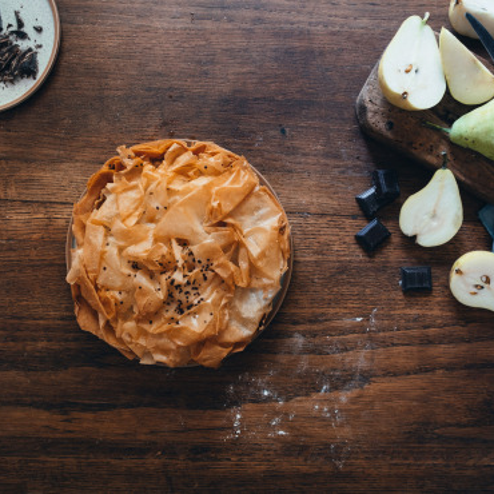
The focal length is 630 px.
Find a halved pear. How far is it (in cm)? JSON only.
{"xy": [413, 67], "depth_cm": 58.2}
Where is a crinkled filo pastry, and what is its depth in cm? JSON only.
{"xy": [176, 253], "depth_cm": 52.5}
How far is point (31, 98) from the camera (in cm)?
62.3
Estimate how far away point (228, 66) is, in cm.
62.6
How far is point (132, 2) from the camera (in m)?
0.626
